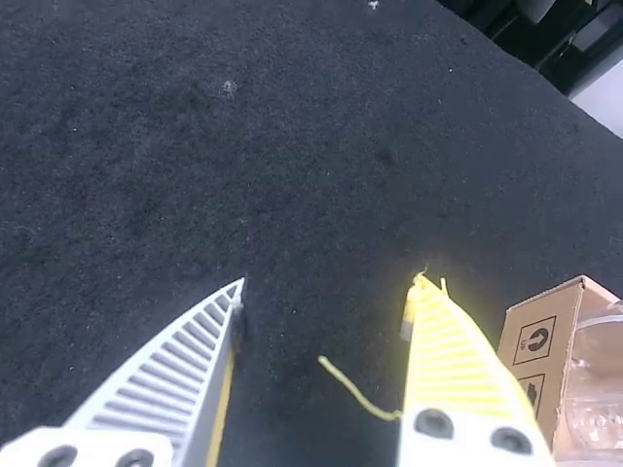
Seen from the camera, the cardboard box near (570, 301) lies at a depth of 21.4 cm.
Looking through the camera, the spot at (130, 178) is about 21.9 cm away.
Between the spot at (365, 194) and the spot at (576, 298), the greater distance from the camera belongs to the spot at (365, 194).
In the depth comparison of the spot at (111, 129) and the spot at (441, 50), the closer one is the spot at (111, 129).
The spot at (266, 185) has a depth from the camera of 24.3 cm.
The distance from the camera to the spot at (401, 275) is 24.4 cm.
